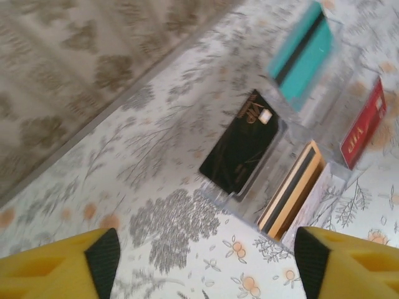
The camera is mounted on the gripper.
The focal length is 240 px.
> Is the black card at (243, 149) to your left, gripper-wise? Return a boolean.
false
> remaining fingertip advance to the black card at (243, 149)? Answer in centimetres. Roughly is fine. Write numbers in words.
eleven centimetres
